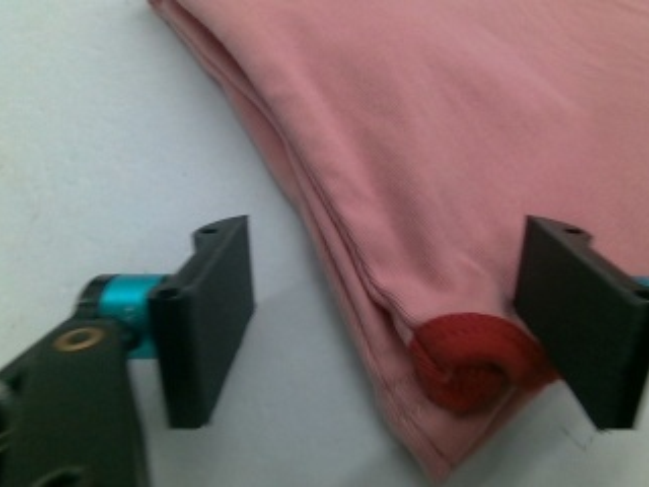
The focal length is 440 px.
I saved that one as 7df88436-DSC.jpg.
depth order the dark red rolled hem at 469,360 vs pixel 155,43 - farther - pixel 155,43
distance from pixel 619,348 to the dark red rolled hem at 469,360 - 2.4 cm
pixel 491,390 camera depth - 8.0 cm
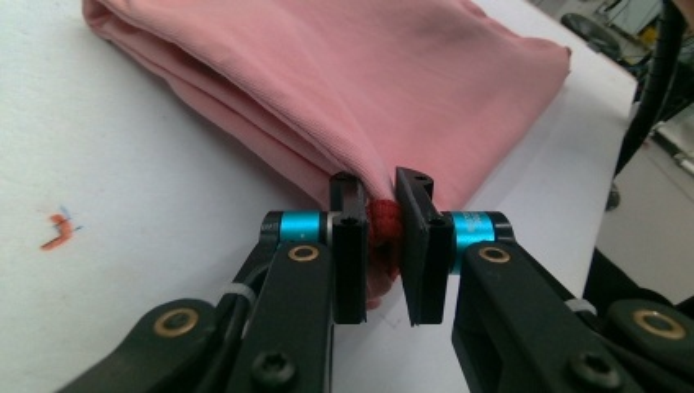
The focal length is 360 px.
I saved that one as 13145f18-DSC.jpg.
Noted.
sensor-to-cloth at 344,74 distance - 20.5 cm
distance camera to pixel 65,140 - 11.7 cm
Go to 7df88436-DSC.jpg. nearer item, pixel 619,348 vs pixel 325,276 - pixel 619,348
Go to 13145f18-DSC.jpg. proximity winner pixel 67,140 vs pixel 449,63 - pixel 67,140
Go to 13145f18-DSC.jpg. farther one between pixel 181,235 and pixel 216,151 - pixel 216,151
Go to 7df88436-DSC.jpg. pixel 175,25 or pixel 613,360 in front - pixel 613,360
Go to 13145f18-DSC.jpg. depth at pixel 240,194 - 13.0 cm
